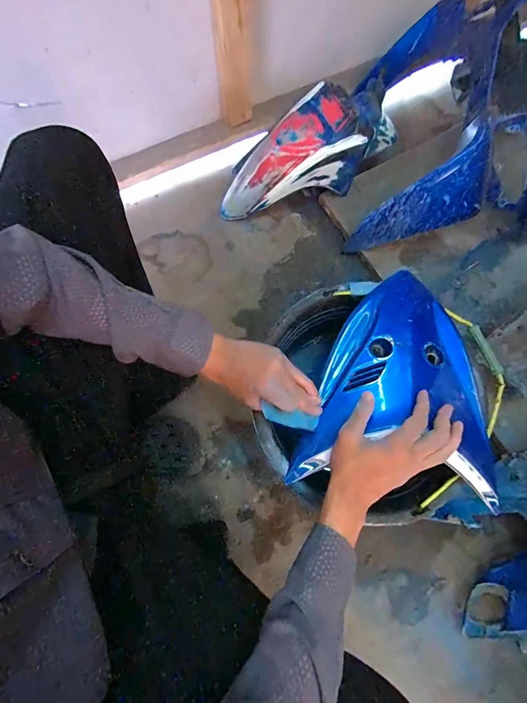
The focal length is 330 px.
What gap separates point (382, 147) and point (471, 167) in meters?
0.286

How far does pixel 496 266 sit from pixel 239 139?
2.206 feet

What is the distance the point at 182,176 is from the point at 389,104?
2.193ft

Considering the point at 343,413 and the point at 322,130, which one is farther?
the point at 322,130

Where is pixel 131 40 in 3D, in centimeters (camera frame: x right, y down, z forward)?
(-17.7, -41.6, 43.9)

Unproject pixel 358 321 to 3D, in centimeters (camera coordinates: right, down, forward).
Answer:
(13.5, -4.2, 46.7)

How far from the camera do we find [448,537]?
625mm

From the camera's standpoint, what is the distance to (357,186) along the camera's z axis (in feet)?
2.657

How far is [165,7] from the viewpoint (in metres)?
0.409

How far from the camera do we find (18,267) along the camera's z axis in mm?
289

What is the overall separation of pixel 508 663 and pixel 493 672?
0.105ft

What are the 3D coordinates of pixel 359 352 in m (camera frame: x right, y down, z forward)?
(0.132, 0.002, 0.452)

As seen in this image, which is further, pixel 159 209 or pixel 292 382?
pixel 159 209

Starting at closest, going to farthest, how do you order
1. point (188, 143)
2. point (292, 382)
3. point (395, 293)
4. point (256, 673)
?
point (256, 673) → point (292, 382) → point (395, 293) → point (188, 143)

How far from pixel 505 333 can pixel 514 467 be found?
0.836 feet

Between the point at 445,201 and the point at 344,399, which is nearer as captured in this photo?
the point at 344,399

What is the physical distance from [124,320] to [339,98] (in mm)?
650

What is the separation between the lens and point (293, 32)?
0.713 metres

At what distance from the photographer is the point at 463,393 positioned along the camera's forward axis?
1.450ft

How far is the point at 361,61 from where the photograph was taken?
845 mm

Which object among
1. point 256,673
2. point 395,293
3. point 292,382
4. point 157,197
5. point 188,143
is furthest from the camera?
point 157,197

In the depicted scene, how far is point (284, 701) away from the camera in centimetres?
27.0

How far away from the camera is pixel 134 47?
0.455 m
